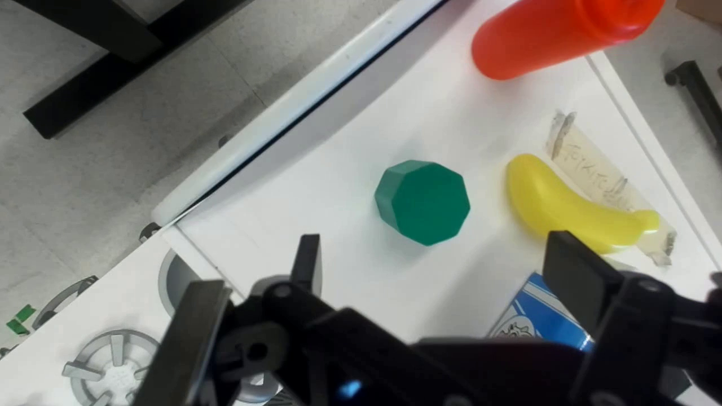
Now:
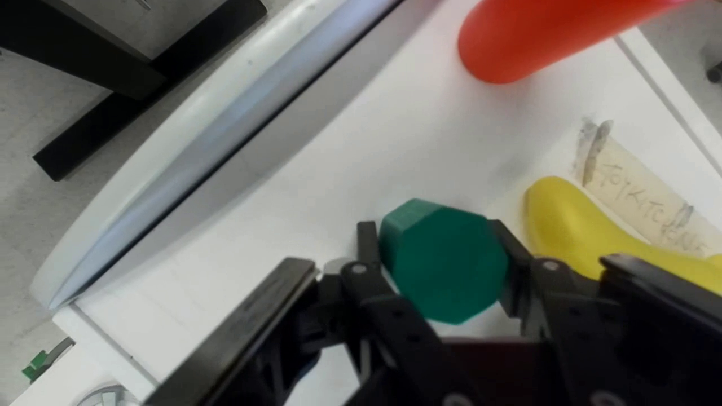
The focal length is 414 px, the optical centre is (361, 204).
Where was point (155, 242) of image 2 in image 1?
[240, 181]
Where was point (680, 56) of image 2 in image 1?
[646, 59]
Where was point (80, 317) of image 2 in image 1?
[181, 234]
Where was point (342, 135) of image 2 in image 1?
[381, 110]
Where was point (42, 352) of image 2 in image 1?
[27, 306]
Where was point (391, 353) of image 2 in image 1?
on the gripper
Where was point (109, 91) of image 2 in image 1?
[105, 52]
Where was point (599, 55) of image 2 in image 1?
[571, 65]
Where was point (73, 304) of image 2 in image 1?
[176, 225]
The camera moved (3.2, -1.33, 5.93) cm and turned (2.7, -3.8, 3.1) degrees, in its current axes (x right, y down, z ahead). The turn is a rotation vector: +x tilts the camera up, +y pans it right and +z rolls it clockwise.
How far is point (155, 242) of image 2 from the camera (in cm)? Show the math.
In image 1: (240, 181)
Lens distortion: small
With the camera's turn undone = (240, 181) rotated by (-2.7, 3.8, -3.1) degrees = (269, 206)
Disparity in x = 269 - 155 = 114 px
Pixels from centre = 269 - 361 = -92 px
Depth = (focal length * move right - pixels from centre * move ahead) / disparity = (414 * 3.2 - (-92) * 5.93) / 114 = (1324.8 - (-545.56)) / 114 = 1870.36 / 114 = 16.4 cm
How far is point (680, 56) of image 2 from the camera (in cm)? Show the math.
In image 1: (646, 59)
Lens distortion: small
With the camera's turn undone = (646, 59) rotated by (-2.7, 3.8, -3.1) degrees = (675, 58)
Disparity in x = 675 - 680 = -5 px, too small to triangulate
Depth: about 121.6 cm
